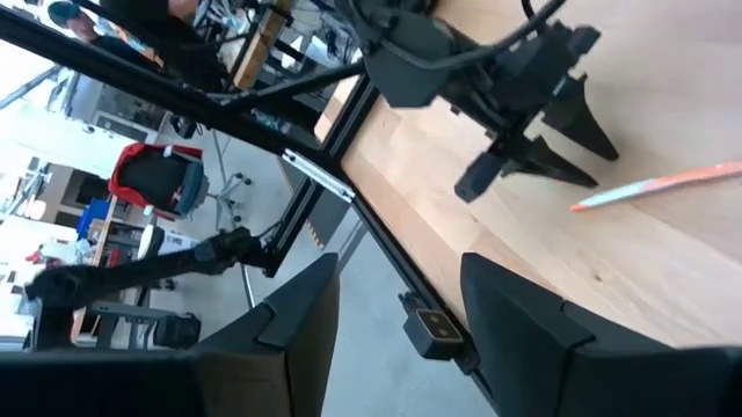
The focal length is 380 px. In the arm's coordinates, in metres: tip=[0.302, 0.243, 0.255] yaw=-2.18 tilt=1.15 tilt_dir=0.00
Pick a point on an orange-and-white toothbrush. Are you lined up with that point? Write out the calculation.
Orange-and-white toothbrush: pixel (722, 169)
Going straight down, the gripper lands at: (698, 345)
Gap right in the image ≈ 0.053 m
Gap up in the image ≈ 0.115 m
Image right, in the arm's axes = (cos(yaw), sin(yaw)) = (cos(-2.18), sin(-2.18)) = (-0.572, -0.820)
Image up, in the arm's axes = (-sin(yaw), cos(yaw)) = (0.820, -0.572)
Move = gap right · image right + gap up · image up = 0.053 · (-0.572, -0.820) + 0.115 · (0.820, -0.572) = (0.064, -0.109) m
Goal = tip + move = (0.302, 0.243) + (0.064, -0.109) = (0.366, 0.134) m
Length of the move = √(0.064² + (-0.109)²) = 0.126 m
Lined up (within 0.02 m)? 0.126 ≥ 0.02, so no
